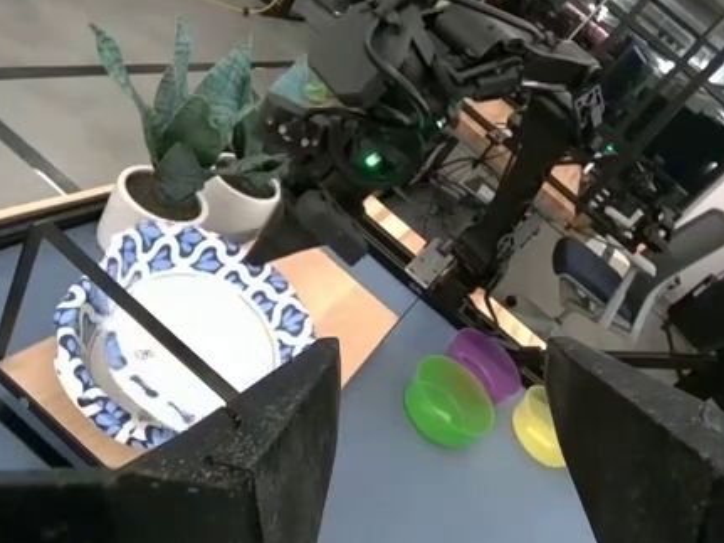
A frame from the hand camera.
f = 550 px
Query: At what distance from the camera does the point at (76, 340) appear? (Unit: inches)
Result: 14.7 inches, roughly.
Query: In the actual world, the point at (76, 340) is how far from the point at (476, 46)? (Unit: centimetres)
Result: Around 35.4 centimetres.
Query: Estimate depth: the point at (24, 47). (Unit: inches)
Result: 91.1 inches, roughly.
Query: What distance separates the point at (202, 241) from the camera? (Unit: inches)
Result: 18.9 inches from the camera.
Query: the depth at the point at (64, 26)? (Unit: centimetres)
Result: I'd say 261.7 centimetres.
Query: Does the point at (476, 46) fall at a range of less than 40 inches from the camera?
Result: Yes.
